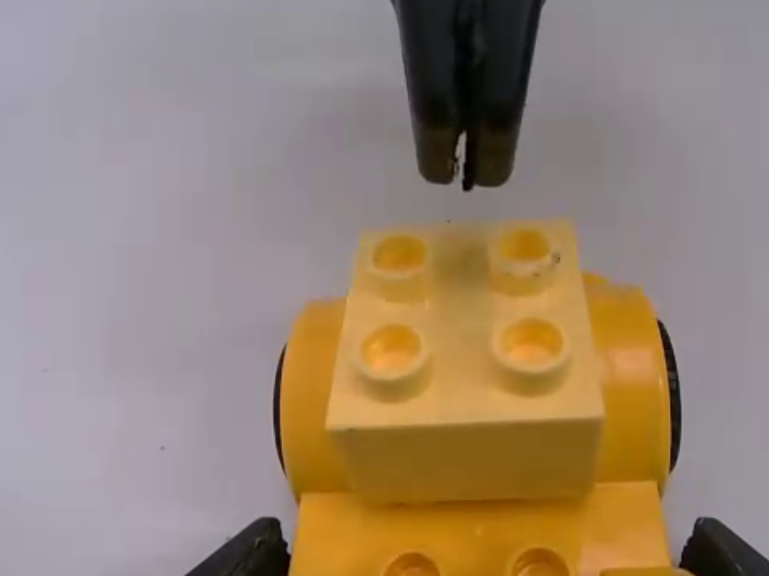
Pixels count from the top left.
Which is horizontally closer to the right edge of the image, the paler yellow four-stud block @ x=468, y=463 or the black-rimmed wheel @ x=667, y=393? the black-rimmed wheel
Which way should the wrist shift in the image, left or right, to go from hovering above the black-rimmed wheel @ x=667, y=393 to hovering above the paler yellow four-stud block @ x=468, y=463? left
